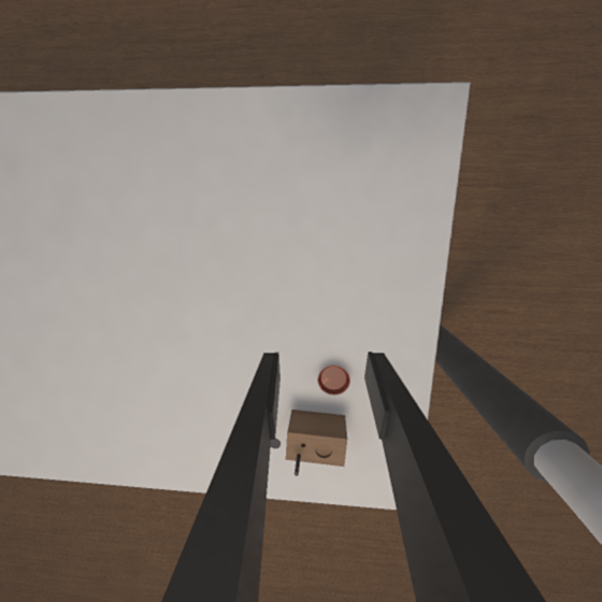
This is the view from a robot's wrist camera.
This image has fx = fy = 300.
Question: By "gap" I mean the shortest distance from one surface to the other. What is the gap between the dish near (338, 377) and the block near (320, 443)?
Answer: About 38 millimetres.

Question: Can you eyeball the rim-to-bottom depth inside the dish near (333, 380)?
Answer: About 7 millimetres.

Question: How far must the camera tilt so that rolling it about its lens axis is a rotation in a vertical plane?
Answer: About 76°.

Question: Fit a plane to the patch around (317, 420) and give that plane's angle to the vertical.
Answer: About 0°.

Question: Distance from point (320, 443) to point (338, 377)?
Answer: About 96 millimetres.

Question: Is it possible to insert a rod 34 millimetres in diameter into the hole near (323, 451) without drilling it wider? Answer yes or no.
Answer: No.

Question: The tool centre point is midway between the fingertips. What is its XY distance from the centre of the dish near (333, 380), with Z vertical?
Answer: About 155 millimetres.

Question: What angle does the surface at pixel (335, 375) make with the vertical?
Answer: About 90°.

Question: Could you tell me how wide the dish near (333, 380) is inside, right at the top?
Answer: About 47 millimetres.

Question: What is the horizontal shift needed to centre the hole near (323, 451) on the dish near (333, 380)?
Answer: About 88 millimetres.

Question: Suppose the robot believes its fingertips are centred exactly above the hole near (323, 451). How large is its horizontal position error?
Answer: About 241 millimetres.

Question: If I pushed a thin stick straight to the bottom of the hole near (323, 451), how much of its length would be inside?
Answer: About 5 millimetres.

